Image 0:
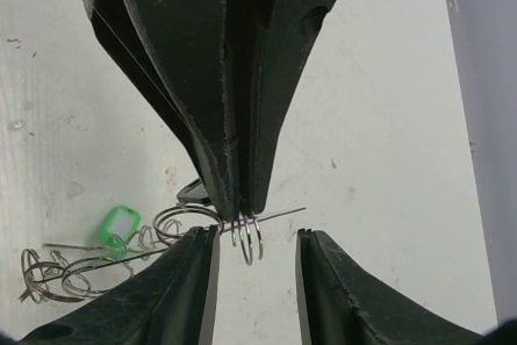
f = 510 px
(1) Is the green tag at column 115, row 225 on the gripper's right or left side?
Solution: Left!
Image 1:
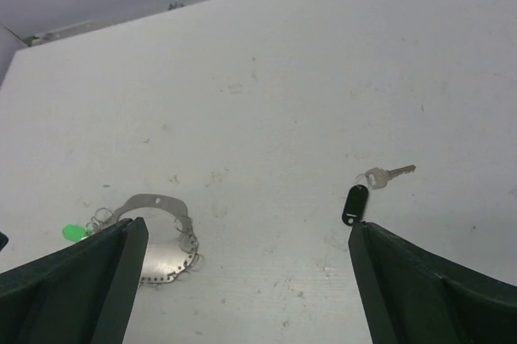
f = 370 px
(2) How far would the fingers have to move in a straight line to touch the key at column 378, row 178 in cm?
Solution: The fingertips are 29.8cm from the key at column 378, row 178.
